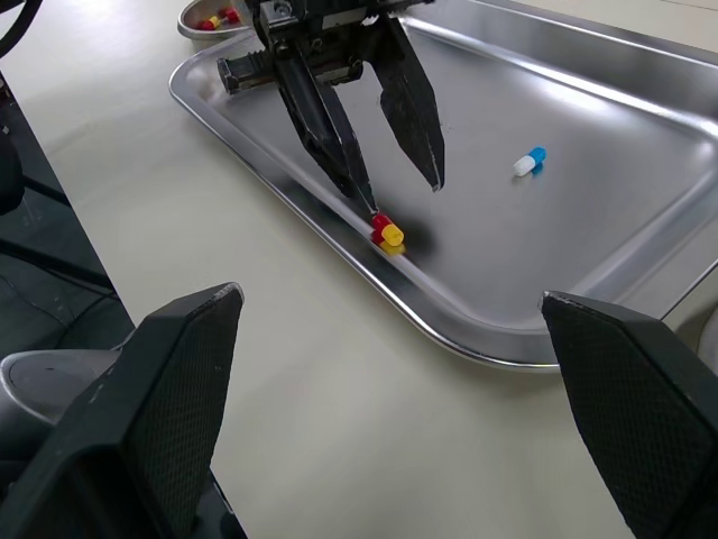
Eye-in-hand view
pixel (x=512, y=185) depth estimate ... 206 millimetres
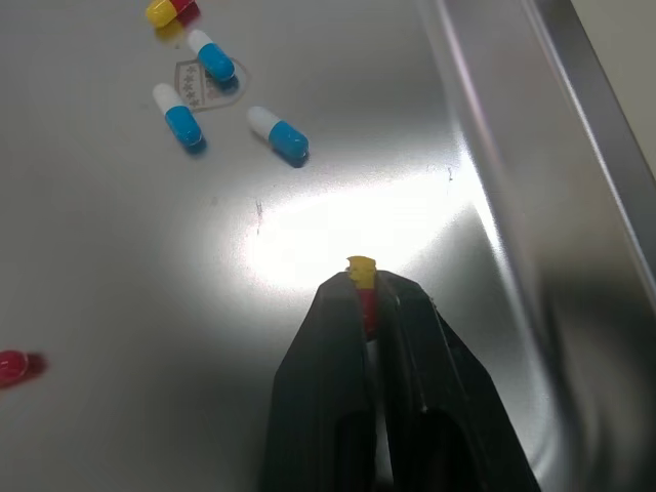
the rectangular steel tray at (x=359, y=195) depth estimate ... 116 millimetres
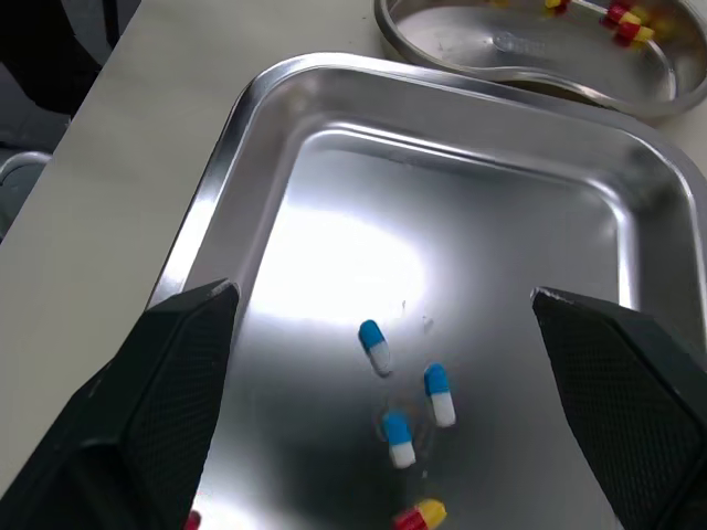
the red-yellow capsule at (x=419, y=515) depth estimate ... 149 millimetres
